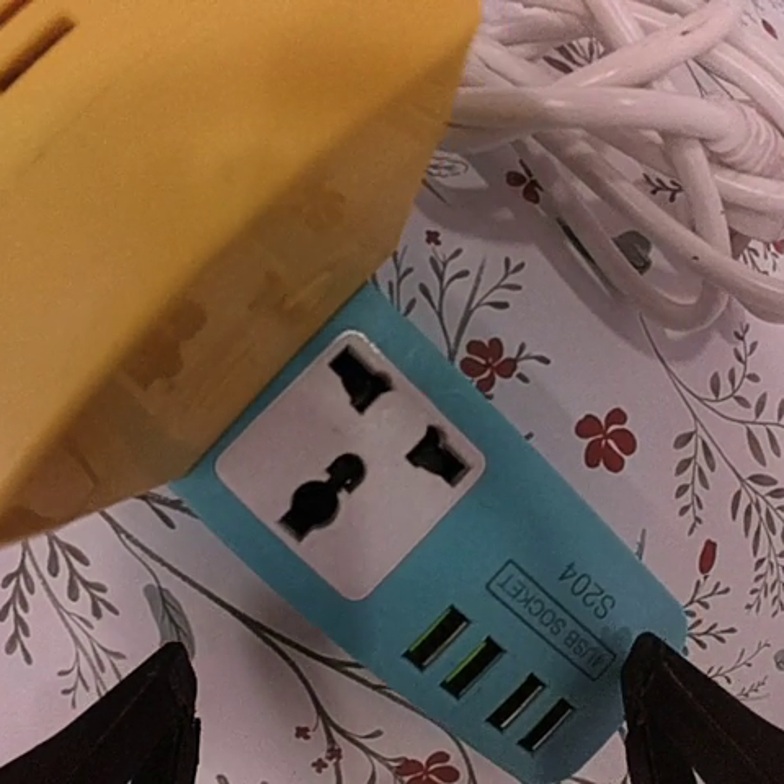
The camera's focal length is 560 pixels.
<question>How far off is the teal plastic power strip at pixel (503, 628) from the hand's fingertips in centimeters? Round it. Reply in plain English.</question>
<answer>The gap is 2cm.</answer>
